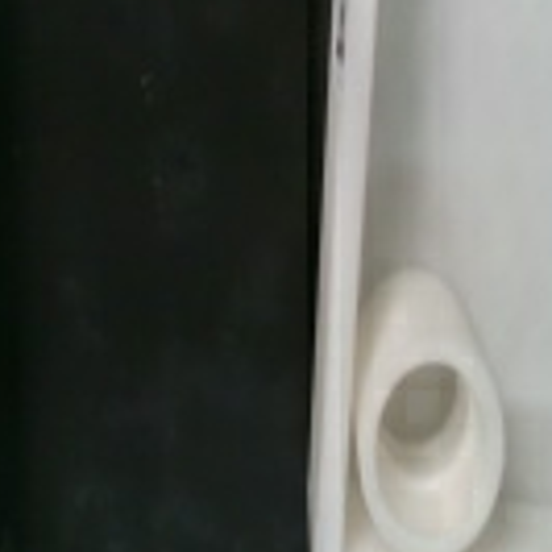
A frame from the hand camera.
The point at <483, 284> and the round socket at <421, 417>: distance (cm)?
2.6
Report the depth value at the round socket at <421, 417>. Measure in cm.
17.8
How far does the camera sit from the point at <151, 80> (cm)?
16.7
